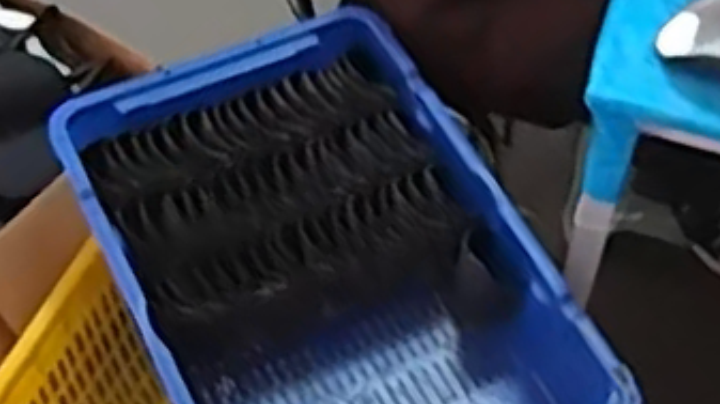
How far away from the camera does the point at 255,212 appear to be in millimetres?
1401

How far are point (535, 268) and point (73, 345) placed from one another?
0.629 metres

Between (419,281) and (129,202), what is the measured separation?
1.248ft

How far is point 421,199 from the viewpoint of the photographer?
1.431m

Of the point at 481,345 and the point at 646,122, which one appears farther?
the point at 481,345

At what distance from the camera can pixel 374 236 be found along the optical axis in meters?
1.410

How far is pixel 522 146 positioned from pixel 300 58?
64.8 cm

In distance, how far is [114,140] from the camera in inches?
57.80

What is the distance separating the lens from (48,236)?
1558 millimetres

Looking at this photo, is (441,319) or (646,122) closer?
(646,122)

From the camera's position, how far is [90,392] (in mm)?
1662

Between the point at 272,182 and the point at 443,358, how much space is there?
0.294 m

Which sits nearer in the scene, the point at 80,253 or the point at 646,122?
the point at 646,122

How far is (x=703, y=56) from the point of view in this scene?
1.225 metres

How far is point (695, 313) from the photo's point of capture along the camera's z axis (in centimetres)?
184.3

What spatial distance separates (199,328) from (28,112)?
0.418 metres

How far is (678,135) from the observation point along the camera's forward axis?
3.988ft

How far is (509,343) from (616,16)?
38.6 cm

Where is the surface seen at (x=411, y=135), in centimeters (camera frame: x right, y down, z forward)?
(6.4, -8.1, 148.1)

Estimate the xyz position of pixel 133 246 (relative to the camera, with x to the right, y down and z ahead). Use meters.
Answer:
(-0.249, 0.050, 1.345)

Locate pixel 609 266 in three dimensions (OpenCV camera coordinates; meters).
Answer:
(0.408, 0.104, 1.940)
